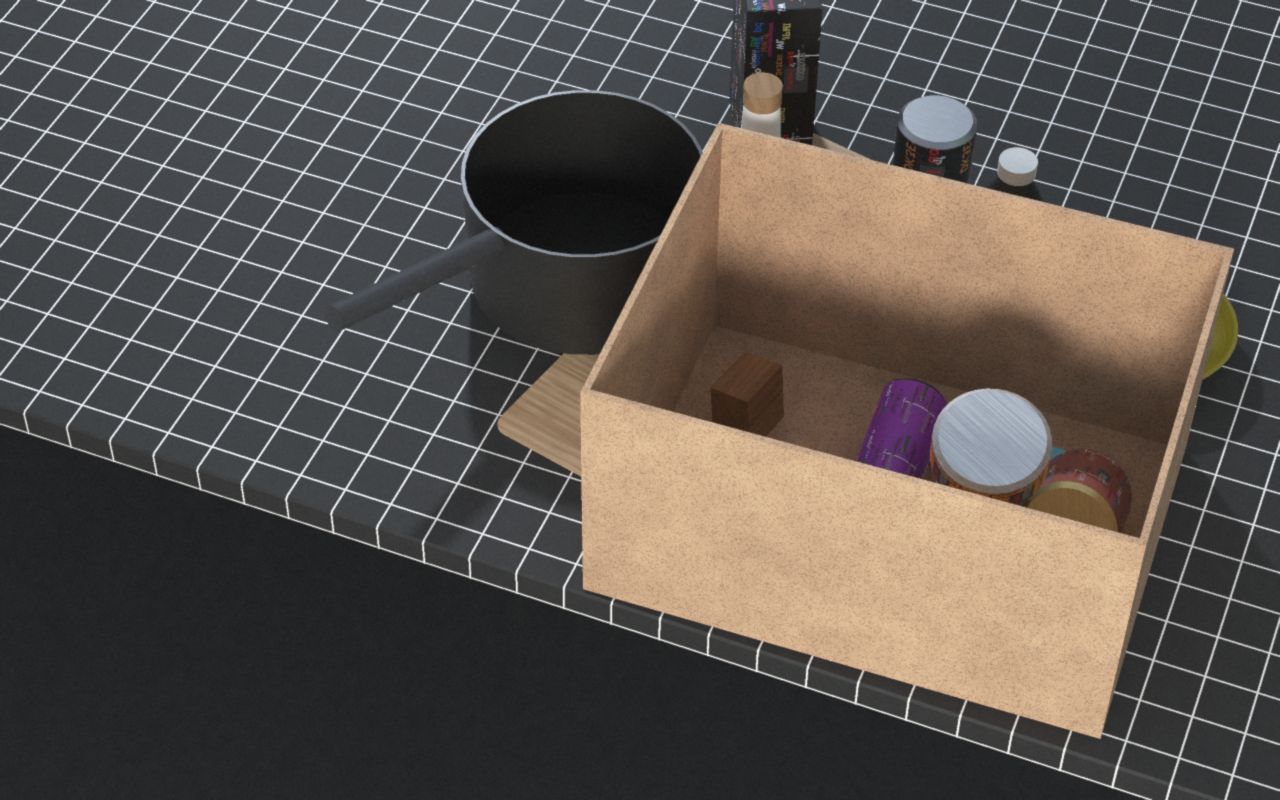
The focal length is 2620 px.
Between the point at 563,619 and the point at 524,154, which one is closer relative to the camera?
the point at 524,154

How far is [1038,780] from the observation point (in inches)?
103.54

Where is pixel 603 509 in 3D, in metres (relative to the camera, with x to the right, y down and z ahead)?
(-0.027, 0.080, 1.910)

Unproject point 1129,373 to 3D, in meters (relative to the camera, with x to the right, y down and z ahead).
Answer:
(0.382, -0.021, 2.046)

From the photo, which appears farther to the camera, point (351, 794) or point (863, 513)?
point (351, 794)

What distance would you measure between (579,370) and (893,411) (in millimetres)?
277

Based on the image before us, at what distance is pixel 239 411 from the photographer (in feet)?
6.923

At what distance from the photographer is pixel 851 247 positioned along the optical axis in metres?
2.054

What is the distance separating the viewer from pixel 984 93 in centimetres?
237.9

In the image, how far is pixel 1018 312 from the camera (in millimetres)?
2041

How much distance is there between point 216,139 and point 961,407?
0.791 meters

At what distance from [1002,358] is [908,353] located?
79 millimetres

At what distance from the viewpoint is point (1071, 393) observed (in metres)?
2.084

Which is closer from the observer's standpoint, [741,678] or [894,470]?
[894,470]

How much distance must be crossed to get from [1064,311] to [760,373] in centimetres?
23.9

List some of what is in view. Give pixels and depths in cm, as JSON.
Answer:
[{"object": "pot", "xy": [559, 203], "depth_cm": 226.8}, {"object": "box", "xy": [780, 53], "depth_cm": 221.6}]

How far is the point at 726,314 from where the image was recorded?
215.8 centimetres

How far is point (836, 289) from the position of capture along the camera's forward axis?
2093 mm
